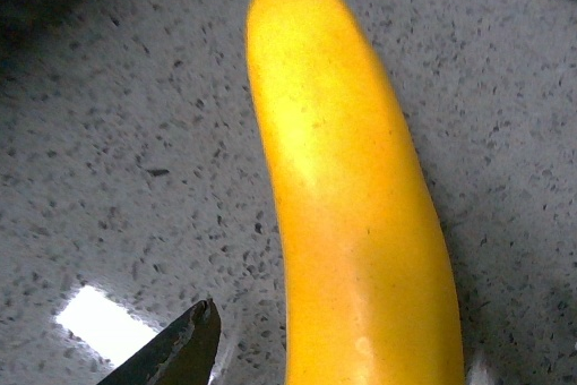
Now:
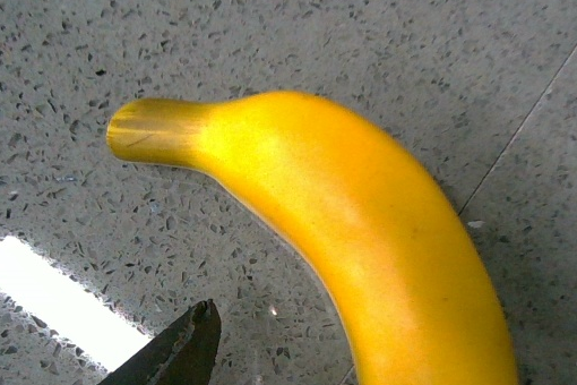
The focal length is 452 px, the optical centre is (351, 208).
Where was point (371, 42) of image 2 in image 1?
out of view
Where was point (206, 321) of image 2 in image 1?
on the gripper
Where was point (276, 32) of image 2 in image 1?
out of view
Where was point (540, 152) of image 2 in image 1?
out of view
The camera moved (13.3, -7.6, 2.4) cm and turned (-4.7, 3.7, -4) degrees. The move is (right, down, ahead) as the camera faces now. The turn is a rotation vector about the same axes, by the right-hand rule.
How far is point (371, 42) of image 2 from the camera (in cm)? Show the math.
In image 1: out of view, so can't triangulate
Estimated depth ≈ 14.0 cm
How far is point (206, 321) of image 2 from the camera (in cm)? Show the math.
In image 1: it moves with the camera, so can't triangulate
Estimated depth ≈ 9.2 cm
